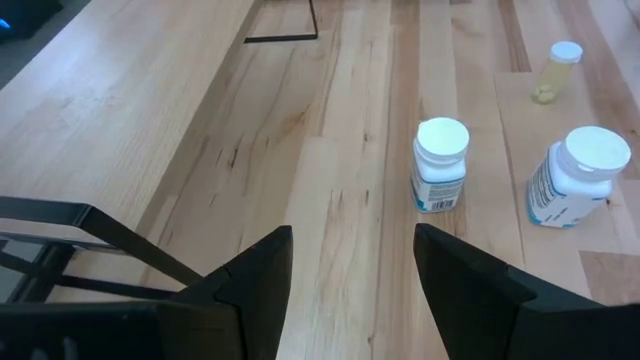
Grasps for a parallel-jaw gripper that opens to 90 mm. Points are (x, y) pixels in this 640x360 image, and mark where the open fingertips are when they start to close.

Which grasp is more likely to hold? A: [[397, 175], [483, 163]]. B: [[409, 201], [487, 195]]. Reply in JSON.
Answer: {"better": "A", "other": "misses"}

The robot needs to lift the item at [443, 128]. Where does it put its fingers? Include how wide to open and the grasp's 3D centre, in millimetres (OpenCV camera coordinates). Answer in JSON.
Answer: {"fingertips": [[402, 166], [474, 157]], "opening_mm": 60, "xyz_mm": [97, -18, 274]}

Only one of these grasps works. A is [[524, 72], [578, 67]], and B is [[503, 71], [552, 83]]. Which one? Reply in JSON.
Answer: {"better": "A", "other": "finger_hits_object"}

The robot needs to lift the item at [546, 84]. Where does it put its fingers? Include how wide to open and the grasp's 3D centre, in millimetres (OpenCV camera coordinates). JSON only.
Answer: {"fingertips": [[529, 68], [579, 82]], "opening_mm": 47, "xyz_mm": [240, -112, 333]}

